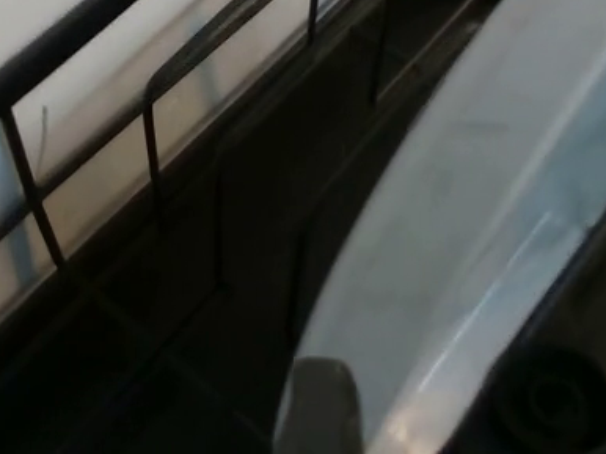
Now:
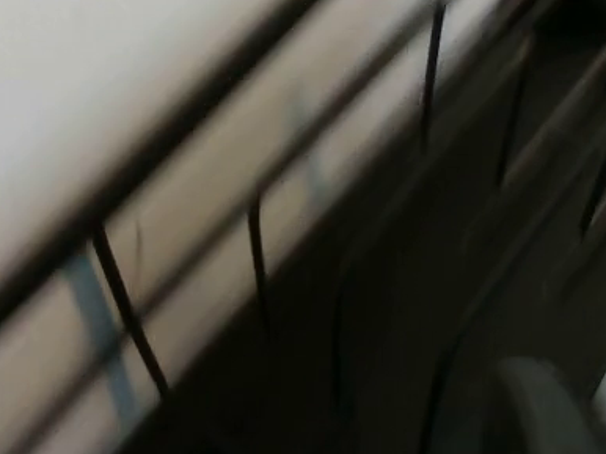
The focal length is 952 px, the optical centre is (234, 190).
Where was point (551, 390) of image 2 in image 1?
on the gripper
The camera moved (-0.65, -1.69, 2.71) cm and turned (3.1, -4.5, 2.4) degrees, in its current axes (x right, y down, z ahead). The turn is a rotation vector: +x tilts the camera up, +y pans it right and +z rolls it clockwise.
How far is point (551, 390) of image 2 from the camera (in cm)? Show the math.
Same point in image 1: it moves with the camera, so can't triangulate
Depth by eye: about 10.4 cm
